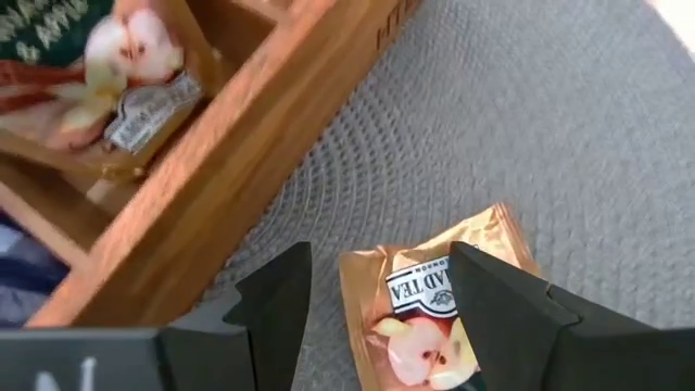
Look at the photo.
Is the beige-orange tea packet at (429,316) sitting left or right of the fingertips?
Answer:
Right.
